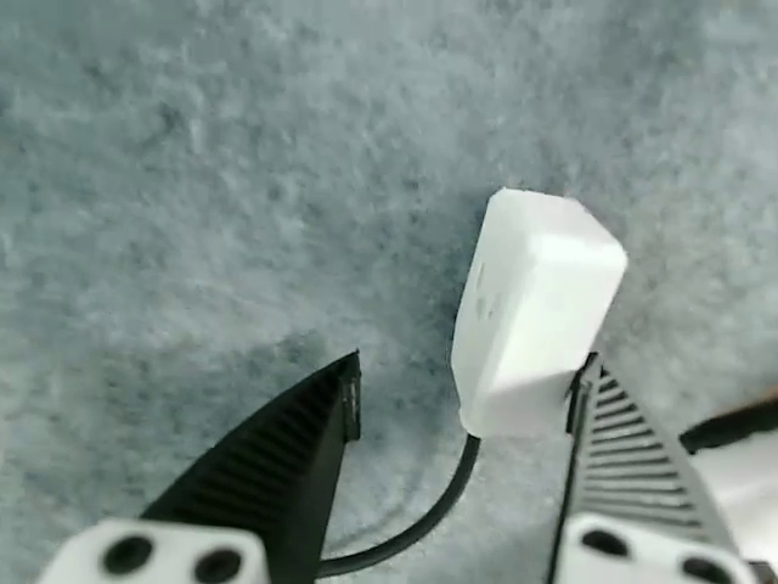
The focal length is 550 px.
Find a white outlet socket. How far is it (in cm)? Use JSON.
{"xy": [535, 304], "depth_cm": 10.2}
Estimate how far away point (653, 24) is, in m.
0.104
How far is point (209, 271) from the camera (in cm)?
12.4
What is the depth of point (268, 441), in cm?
9.8
